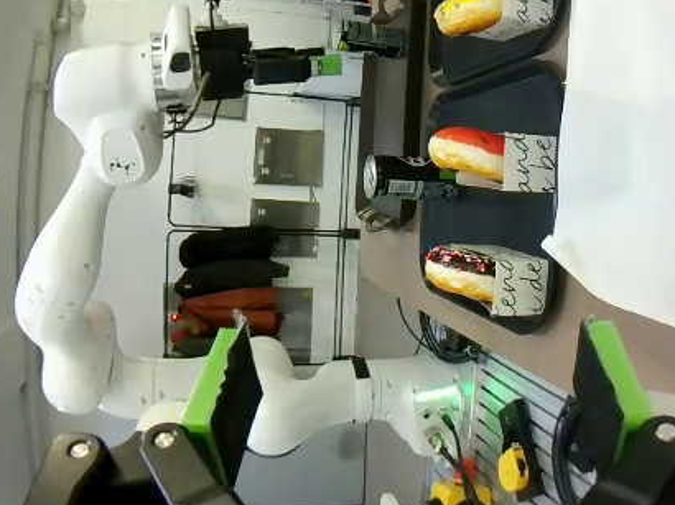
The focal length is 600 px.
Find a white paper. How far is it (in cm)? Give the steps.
Position in the image: (529, 155)
Endpoints: (528, 193), (531, 135)
Size in the image = sqrt((531 - 528)^2 + (193 - 135)^2) = 58 px
Physical size ≈ 4.8 cm
Depth = focal length * physical size / size in the image = 600 * 4.8 / 58 = 49.7 cm
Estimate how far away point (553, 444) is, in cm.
59.1
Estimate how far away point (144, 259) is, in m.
2.97
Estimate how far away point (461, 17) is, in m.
0.56
